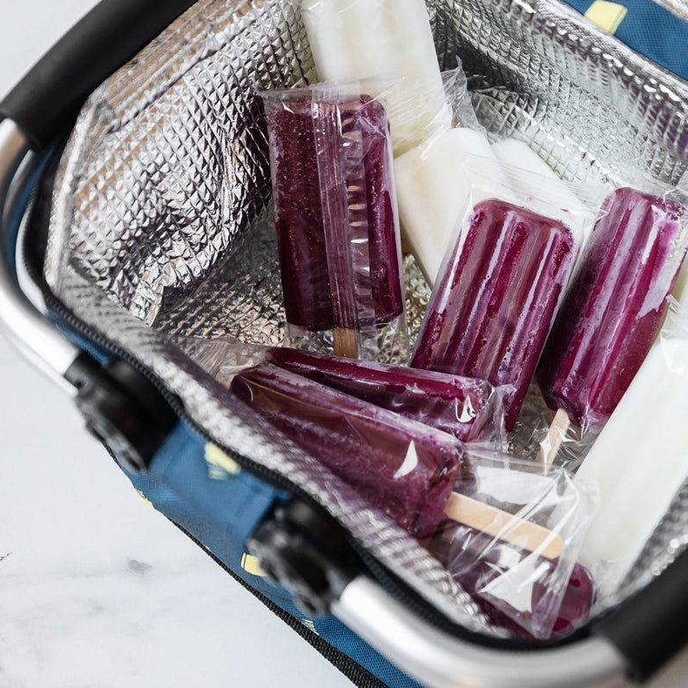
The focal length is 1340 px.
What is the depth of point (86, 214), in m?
0.540
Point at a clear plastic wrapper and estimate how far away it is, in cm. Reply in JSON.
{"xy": [397, 461], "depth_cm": 52.2}
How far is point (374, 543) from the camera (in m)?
0.469
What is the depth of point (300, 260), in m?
0.585
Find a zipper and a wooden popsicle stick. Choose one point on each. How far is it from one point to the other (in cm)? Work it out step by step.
Zipper: pixel (239, 457), depth ≈ 47.1 cm
Wooden popsicle stick: pixel (503, 525), depth ≈ 52.6 cm
Difference across the image ≈ 10.1 cm
Depth difference = 52.6 - 47.1 = 5.5 cm
Straight-line distance = √(difference across the image² + depth difference²) = √(10.1² + 5.5²) = 11.5 cm
